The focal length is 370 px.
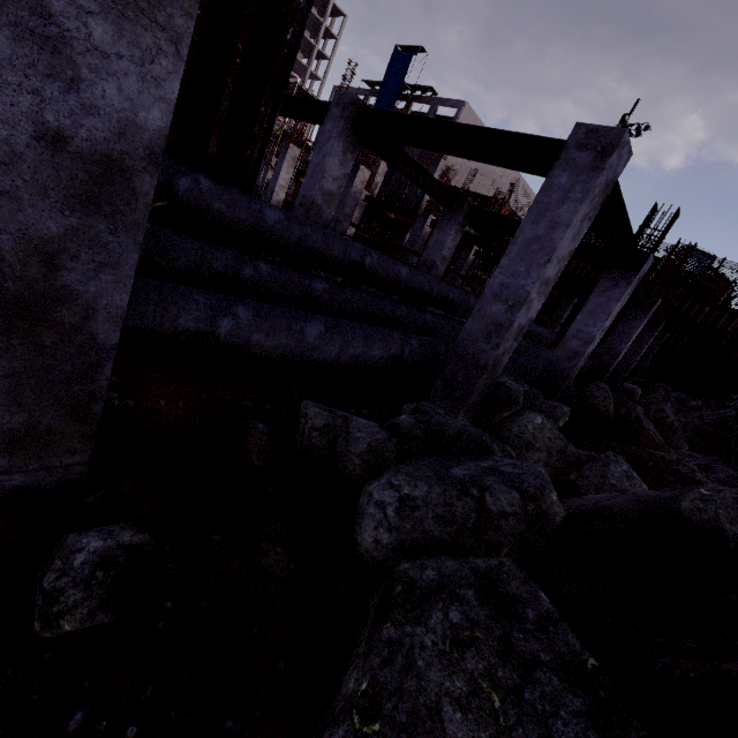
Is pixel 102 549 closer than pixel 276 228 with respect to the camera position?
Yes

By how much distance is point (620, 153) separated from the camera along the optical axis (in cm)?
442

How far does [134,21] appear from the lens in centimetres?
129

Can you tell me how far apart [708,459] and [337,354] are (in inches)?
515

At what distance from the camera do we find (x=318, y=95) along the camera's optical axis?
7862cm

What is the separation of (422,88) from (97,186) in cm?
5196

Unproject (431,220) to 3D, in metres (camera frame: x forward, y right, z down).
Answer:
(17.83, 3.04, -7.16)

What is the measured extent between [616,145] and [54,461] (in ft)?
19.4

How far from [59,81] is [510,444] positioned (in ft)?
18.3

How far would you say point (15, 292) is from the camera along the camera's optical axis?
1.46 metres

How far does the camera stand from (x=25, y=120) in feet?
4.09

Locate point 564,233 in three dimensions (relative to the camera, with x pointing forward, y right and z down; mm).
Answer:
(4574, 2423, -1680)

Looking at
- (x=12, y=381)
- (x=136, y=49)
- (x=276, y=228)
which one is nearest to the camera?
(x=136, y=49)

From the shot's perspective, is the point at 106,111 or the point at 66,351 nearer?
the point at 106,111

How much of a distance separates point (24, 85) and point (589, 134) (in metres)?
5.33

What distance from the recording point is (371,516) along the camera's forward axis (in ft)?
7.26

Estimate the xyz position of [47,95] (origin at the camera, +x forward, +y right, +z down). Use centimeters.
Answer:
(125, -109, -93)

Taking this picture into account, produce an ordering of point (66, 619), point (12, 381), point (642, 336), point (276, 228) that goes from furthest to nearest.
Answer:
1. point (642, 336)
2. point (276, 228)
3. point (12, 381)
4. point (66, 619)

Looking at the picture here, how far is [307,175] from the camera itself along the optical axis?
784 cm

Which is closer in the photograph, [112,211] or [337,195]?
[112,211]

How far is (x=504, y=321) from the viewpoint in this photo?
5008mm

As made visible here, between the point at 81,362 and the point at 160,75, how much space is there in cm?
127

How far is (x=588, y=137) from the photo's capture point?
4449mm
